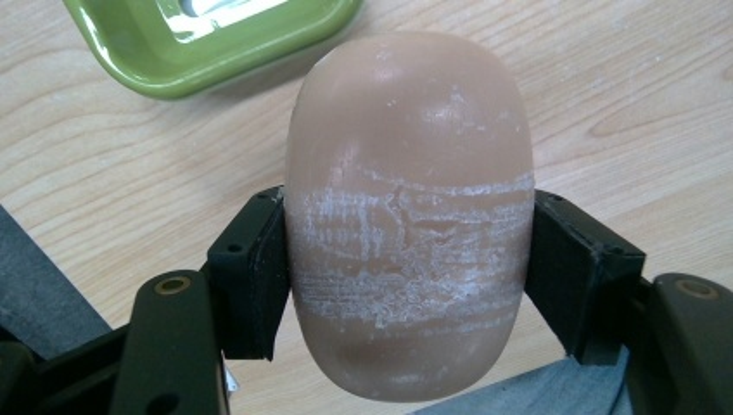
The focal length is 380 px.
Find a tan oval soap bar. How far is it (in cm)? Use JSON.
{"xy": [410, 182], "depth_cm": 6.7}
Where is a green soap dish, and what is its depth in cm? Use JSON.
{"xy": [172, 47], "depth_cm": 14.0}
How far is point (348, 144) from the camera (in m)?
0.066
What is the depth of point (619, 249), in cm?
6.5
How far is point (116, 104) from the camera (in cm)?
16.2
